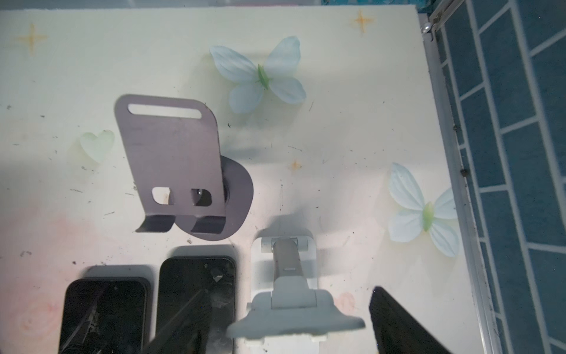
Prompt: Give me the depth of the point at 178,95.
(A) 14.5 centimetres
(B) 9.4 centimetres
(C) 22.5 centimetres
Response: C

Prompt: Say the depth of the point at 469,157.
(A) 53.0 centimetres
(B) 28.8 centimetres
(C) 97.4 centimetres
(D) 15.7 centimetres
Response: B

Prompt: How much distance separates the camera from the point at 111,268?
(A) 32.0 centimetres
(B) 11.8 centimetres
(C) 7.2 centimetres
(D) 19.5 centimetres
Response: D

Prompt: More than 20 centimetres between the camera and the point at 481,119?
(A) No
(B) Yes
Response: B

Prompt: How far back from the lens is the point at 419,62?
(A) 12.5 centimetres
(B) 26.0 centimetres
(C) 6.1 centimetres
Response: B

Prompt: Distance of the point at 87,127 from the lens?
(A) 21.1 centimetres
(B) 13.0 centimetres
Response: A

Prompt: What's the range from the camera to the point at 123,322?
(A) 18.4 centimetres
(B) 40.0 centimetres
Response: A

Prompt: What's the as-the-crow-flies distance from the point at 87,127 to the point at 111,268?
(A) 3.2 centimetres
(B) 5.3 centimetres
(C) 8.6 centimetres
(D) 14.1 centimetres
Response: D

